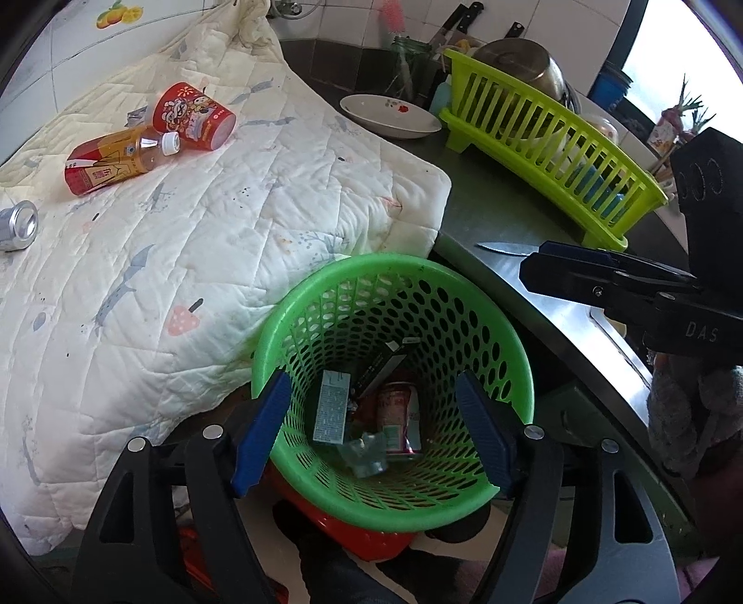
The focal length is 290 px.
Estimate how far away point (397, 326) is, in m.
0.391
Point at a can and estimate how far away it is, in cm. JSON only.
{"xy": [398, 407], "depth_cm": 37.4}
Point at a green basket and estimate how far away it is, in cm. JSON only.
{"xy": [360, 303], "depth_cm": 34.8}
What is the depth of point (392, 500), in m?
0.220
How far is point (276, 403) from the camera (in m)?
0.100
